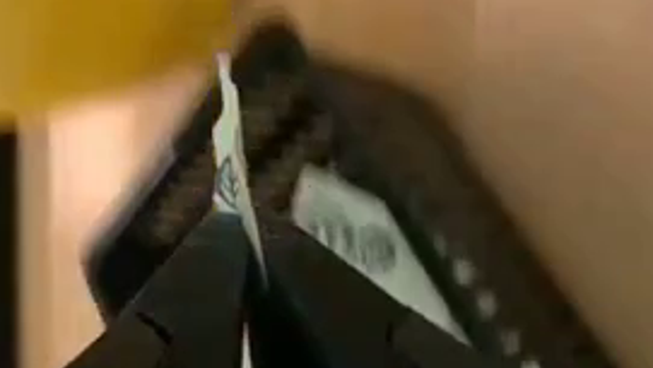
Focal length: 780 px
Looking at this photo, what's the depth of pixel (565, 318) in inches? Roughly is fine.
7 in

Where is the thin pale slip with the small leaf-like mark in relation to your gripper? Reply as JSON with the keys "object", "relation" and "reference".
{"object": "thin pale slip", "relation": "between", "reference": "gripper jaws"}

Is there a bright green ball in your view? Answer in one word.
No

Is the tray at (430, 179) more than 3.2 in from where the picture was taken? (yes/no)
yes

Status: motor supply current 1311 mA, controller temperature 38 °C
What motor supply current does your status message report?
The motor supply current is 1311 mA.

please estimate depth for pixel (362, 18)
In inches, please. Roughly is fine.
8 in

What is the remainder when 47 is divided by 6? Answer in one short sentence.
The remainder is 5.

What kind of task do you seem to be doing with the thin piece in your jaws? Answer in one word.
Sorting

